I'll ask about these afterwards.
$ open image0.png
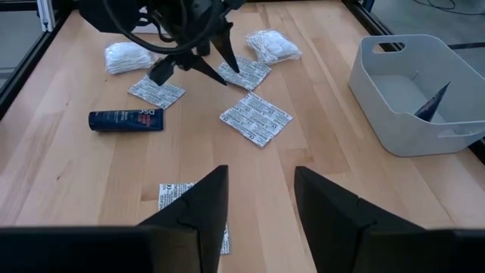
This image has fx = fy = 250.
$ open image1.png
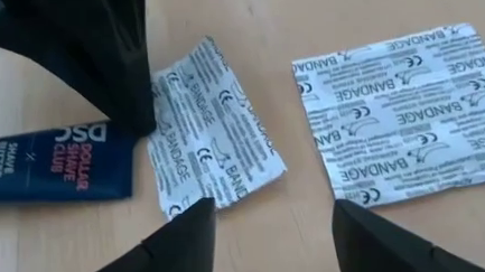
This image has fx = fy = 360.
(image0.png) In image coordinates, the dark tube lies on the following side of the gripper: left.
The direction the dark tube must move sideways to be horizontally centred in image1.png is right.
